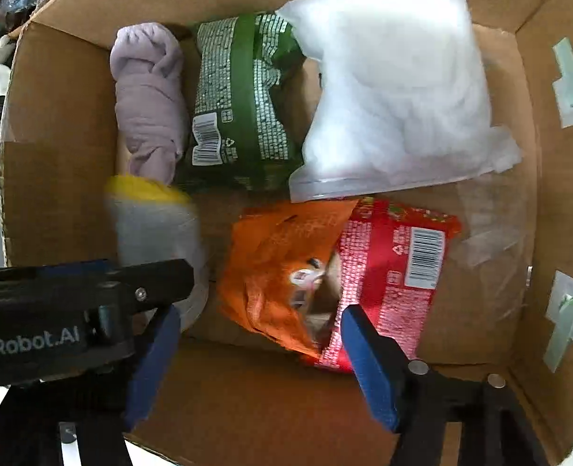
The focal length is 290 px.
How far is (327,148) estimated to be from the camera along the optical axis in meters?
0.119

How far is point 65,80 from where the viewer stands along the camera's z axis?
0.441 ft

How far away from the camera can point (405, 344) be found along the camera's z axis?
12.4cm

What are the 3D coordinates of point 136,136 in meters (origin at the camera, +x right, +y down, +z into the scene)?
(-0.081, -0.053, 0.137)

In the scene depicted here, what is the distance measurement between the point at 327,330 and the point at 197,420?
83mm

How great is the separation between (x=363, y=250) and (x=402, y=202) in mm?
43

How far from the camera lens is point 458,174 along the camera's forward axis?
10.9cm

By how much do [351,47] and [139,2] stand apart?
133 mm

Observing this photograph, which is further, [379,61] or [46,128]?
[46,128]

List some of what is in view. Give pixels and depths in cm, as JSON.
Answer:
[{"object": "orange snack bag", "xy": [276, 272], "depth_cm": 12.8}, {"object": "red snack bag", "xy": [398, 262], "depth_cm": 12.5}, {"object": "white stuffing bag", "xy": [398, 93], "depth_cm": 9.5}, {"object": "sponge", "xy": [153, 229], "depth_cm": 11.7}]

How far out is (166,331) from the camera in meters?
0.091

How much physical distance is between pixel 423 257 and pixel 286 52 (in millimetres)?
116

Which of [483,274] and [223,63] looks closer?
[223,63]

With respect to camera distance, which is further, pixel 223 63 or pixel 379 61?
pixel 223 63

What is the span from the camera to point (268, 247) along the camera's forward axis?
0.130m

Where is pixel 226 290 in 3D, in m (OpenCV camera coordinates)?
(-0.029, 0.028, 0.137)

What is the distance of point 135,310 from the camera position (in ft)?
0.262

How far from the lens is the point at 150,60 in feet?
0.443
